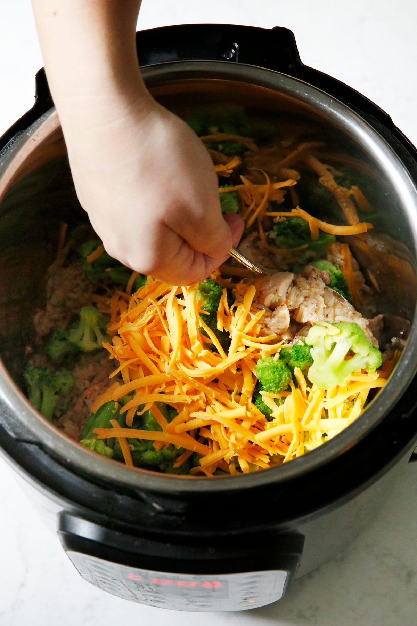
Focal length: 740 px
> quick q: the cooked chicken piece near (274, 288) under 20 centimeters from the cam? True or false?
False.
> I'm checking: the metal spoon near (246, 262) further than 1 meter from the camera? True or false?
False.
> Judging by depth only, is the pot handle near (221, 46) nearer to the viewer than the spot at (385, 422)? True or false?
False.
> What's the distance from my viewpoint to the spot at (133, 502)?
Approximately 315 millimeters.
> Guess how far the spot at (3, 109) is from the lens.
Approximately 541 millimeters.
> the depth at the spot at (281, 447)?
Approximately 382 millimeters.
